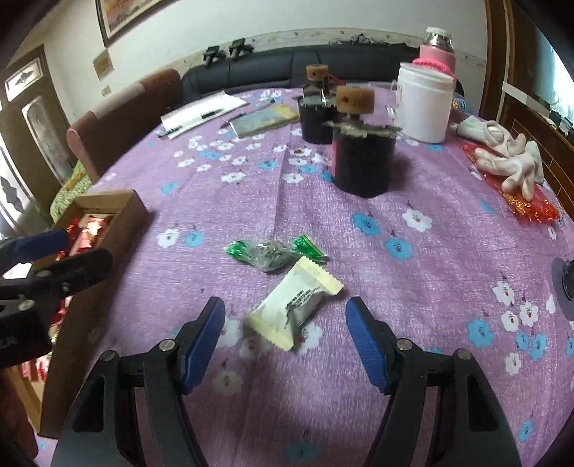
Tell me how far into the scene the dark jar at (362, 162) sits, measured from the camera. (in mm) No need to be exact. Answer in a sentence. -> The dark jar at (362, 162) appears at a camera distance of 162 millimeters.
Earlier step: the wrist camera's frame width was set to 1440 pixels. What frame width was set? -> 1440 pixels
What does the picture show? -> A gripper reaches over a purple flowered tabletop towards a small cream packet, with a green-ended wrapped item just behind it.
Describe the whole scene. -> A table with a purple flowered cover holds a cream packet and a green-ended wrapped item in the middle, with dark jars and a white tub towards the back. A box with red packets sits on the left, and a pair of pale gloves lies on the right. Black gripper fingers reach in from the bottom, and a dark sofa is in the background.
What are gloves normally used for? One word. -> Protection
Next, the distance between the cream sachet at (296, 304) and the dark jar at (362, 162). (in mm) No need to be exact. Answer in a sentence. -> A string stretched from the cream sachet at (296, 304) to the dark jar at (362, 162) would measure 121 millimeters.
